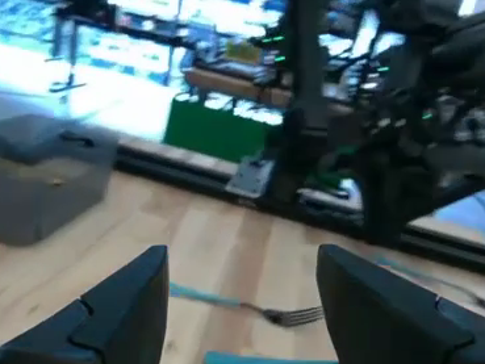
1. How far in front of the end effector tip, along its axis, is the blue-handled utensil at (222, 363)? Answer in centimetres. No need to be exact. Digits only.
18
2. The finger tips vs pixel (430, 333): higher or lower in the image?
Higher
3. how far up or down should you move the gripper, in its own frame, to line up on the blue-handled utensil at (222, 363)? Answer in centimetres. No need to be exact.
down 19
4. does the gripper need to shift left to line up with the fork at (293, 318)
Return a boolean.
False
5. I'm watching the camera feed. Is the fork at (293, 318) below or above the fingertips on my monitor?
Below
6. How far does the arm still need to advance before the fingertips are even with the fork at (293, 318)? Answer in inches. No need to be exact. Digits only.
10
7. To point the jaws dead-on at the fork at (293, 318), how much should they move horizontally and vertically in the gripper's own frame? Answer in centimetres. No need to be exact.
right 7 / down 20
